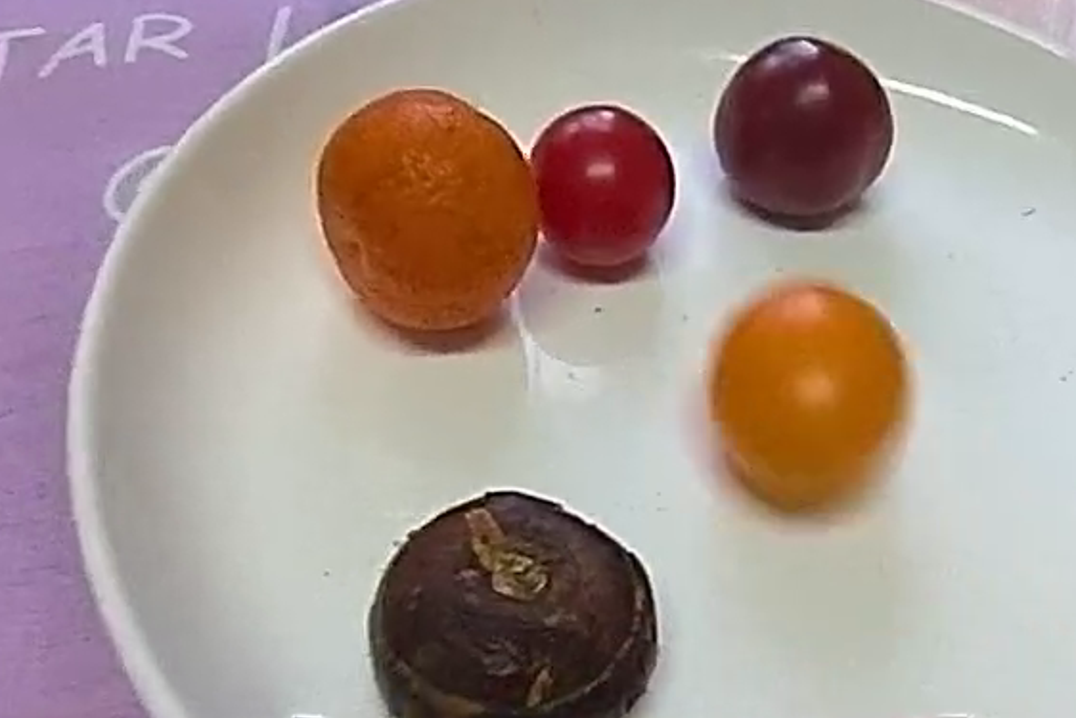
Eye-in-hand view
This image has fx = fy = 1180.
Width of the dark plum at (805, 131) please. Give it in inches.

About 1.4 in, judging by the image.

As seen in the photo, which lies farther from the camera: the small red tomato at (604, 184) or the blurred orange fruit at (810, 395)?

The small red tomato is further away.

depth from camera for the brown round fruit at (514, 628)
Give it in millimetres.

I'd say 162 mm.

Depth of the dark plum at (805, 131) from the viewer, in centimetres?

It's 23.5 cm away.

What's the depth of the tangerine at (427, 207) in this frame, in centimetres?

It's about 19.7 cm away.

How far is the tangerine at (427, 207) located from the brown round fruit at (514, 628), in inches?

It's about 3.1 in.

